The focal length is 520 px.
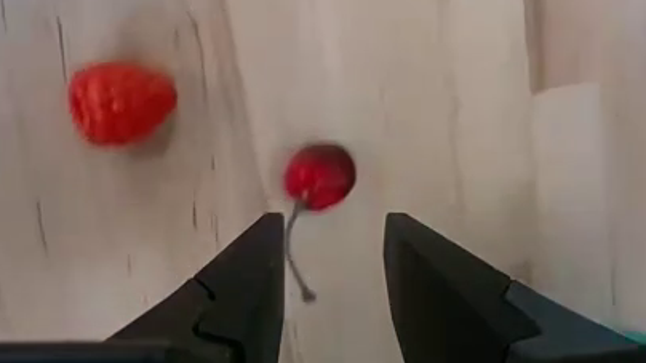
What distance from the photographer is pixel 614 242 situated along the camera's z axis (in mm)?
259

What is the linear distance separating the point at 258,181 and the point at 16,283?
7.4 cm

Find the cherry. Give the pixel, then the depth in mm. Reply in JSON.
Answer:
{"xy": [319, 175], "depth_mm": 160}

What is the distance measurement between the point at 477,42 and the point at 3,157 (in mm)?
168

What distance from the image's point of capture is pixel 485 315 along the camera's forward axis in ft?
0.220

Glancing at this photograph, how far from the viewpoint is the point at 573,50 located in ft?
0.749

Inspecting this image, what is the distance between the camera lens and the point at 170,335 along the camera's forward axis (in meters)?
0.059

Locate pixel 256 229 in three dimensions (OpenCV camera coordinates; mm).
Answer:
(-12, 9, 97)

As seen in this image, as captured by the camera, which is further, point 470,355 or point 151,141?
point 151,141

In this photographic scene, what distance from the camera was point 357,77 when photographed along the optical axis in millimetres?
179

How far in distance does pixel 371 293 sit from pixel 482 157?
0.231ft

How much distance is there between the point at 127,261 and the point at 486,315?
0.374 feet

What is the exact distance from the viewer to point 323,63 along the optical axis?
0.172m

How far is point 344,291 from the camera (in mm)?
188

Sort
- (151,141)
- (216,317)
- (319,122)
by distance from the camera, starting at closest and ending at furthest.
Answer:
(216,317), (151,141), (319,122)

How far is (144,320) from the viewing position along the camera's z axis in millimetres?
63

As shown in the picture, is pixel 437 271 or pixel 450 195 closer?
pixel 437 271

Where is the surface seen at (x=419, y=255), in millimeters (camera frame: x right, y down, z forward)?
(16, 12, 86)
